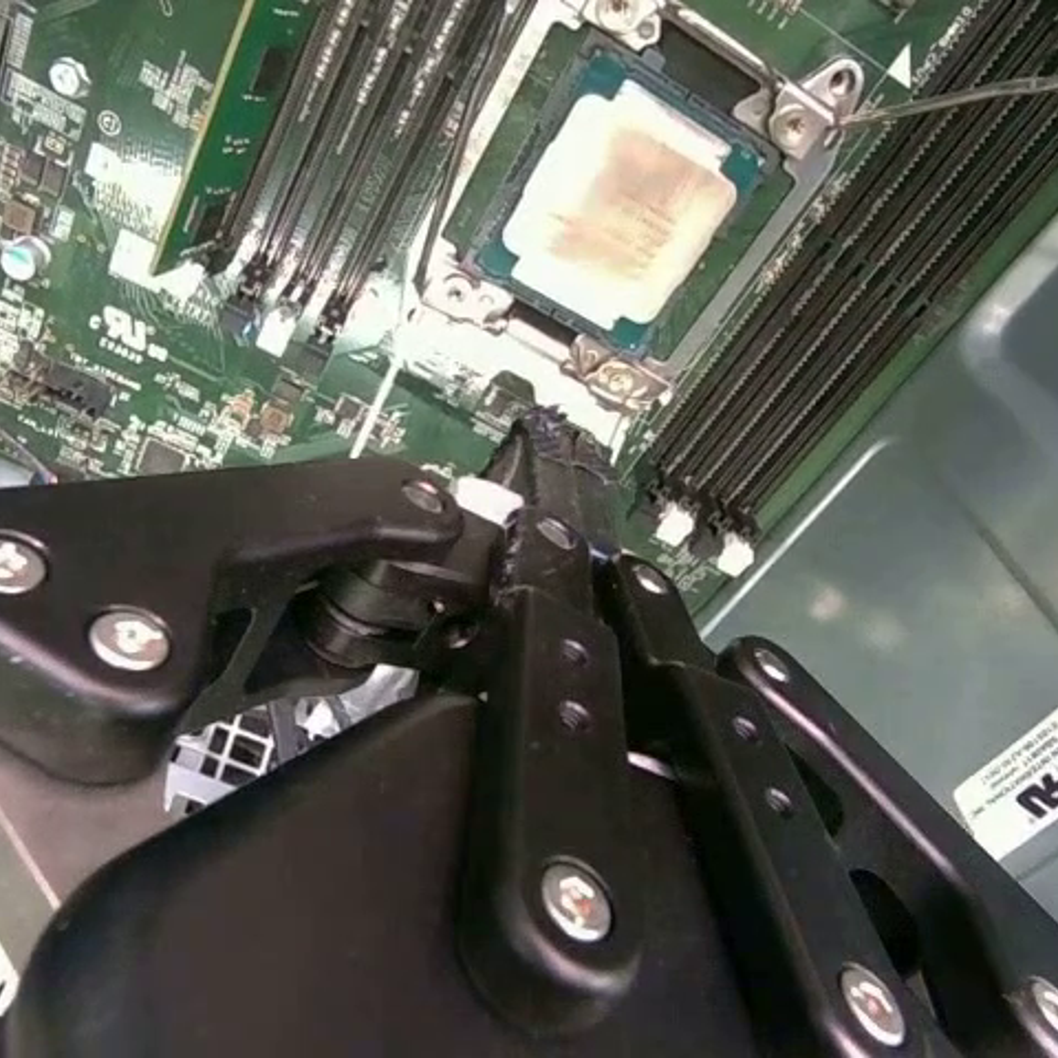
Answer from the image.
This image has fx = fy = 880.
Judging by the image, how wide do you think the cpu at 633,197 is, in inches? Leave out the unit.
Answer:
1.7
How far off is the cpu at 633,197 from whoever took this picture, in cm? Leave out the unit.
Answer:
19.7
